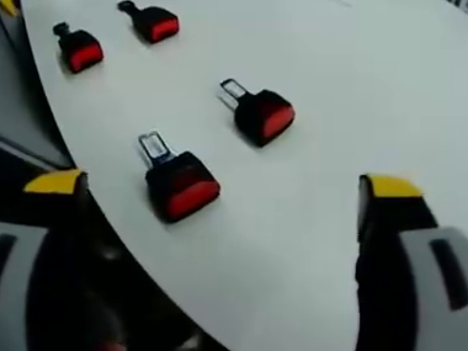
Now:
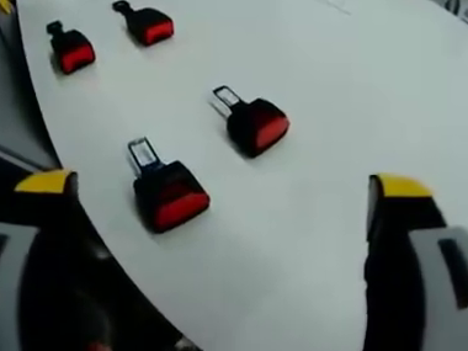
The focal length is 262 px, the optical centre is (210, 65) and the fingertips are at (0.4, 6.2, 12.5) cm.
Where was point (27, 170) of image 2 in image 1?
[40, 167]
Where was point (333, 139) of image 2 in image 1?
[337, 128]
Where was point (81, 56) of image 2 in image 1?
[89, 55]
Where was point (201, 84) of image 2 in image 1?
[207, 78]
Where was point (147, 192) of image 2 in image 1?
[159, 182]
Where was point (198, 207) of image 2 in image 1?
[210, 195]
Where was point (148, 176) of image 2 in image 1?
[159, 167]
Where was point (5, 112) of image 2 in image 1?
[16, 111]
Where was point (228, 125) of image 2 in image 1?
[235, 116]
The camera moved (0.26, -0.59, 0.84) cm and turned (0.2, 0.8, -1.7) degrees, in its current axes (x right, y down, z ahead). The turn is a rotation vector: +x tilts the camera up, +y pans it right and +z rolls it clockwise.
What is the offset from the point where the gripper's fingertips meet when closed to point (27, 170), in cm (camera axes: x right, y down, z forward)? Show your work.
Same point in image 1: (40, 167)
Lens distortion: too large to triangulate
Depth ≈ 17.8 cm
Right of the camera ≈ -16.4 cm
Down from the camera ≈ 9.5 cm
From the fingertips = (right, down, depth) - fingertips = (-16.4, 9.5, 17.8) - (0.4, 6.2, 12.5) = (-16.8, 3.3, 5.3) cm
If I closed now, would that point be between the fingertips? no
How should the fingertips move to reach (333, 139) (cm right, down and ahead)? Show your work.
Same point in image 1: (337, 128)
Lens distortion: too large to triangulate
Depth ≈ 26.1 cm
Right of the camera ≈ 13.6 cm
Down from the camera ≈ 8.3 cm
From the fingertips = (right, down, depth) - fingertips = (13.6, 8.3, 26.1) - (0.4, 6.2, 12.5) = (13.2, 2.1, 13.6) cm
If I closed now, would that point be between the fingertips? no
